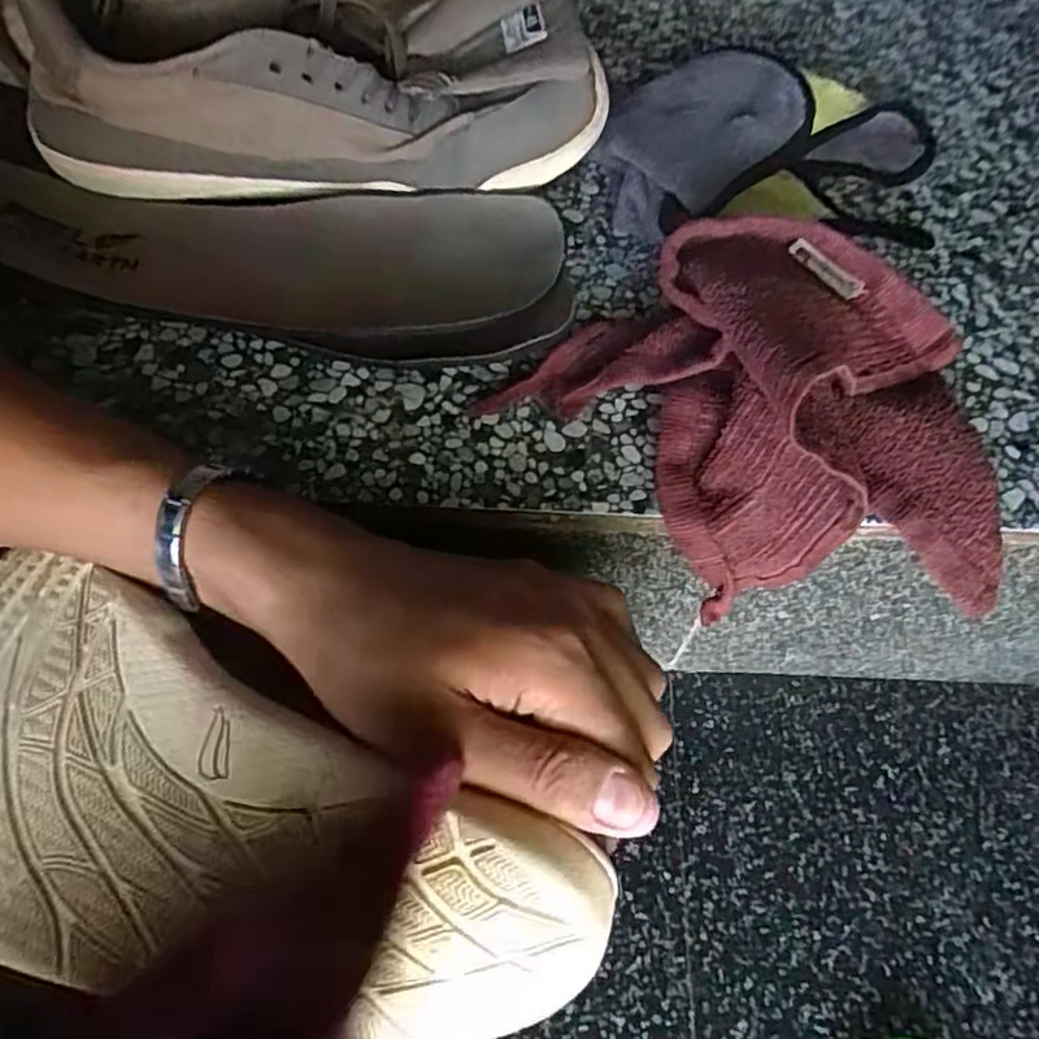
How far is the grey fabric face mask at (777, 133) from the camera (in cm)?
38.7
